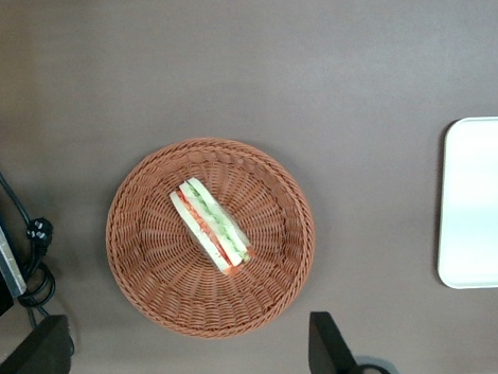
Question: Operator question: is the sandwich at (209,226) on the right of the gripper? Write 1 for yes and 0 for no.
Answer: 0

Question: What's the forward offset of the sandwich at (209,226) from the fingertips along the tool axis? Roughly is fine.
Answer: ~0.37 m

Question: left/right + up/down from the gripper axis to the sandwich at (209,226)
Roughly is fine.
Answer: left: 0.03 m and down: 0.07 m

